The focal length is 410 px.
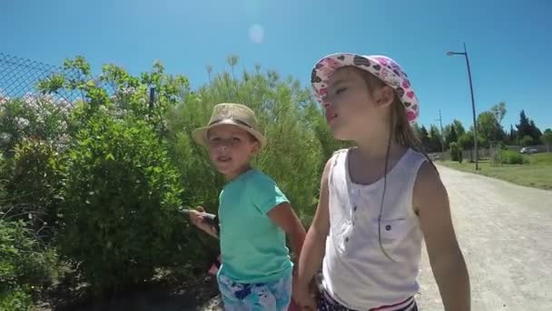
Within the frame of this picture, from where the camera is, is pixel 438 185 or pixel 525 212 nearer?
pixel 438 185

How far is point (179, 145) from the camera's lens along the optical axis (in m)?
4.45

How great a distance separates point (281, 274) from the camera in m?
2.06

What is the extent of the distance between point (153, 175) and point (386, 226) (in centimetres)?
274

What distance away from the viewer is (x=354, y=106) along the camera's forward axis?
1508 millimetres

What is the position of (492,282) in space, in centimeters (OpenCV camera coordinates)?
(235, 137, 444)

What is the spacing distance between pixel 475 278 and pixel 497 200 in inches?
282

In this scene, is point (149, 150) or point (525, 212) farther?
point (525, 212)

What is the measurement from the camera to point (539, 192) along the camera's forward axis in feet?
40.0

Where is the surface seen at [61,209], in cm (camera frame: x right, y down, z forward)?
(-190, 48, 363)

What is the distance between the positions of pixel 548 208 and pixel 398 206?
9.58 metres

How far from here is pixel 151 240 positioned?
3.68 meters

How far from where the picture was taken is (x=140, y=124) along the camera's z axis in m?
4.07

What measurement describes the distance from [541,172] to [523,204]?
13.4 metres

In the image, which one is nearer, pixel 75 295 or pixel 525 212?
pixel 75 295

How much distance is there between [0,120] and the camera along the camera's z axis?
5.19 metres

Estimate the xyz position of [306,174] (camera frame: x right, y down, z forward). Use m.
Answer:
(0.40, 0.25, 5.40)

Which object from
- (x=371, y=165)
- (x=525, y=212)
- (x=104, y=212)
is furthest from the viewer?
(x=525, y=212)

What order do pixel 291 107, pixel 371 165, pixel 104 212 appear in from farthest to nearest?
pixel 291 107
pixel 104 212
pixel 371 165

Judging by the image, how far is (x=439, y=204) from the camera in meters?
1.30

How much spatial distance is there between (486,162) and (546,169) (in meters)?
19.1

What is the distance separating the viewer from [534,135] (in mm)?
79250

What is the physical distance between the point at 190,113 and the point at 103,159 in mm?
1355
